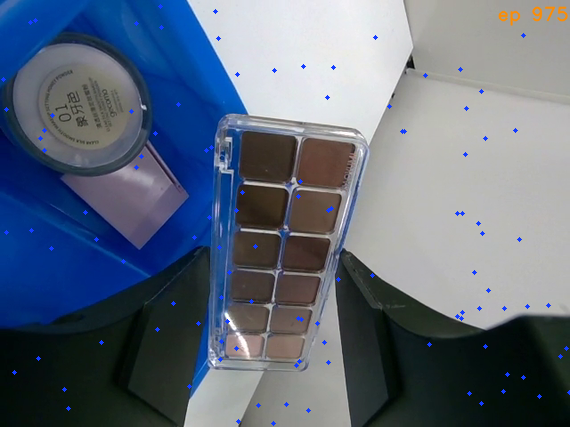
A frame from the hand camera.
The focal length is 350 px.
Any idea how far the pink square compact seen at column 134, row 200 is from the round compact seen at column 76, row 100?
about 78 millimetres
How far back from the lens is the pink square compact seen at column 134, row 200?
about 213 millimetres
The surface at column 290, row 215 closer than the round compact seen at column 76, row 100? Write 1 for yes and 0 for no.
1
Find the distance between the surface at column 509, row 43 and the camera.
about 429 millimetres
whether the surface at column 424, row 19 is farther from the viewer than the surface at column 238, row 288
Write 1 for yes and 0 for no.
1
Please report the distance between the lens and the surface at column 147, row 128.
about 175 millimetres
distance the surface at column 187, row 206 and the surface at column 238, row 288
about 141 millimetres
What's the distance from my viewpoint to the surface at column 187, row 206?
about 263 millimetres
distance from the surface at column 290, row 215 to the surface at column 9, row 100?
about 116 millimetres
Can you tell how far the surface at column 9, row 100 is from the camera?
about 132 millimetres
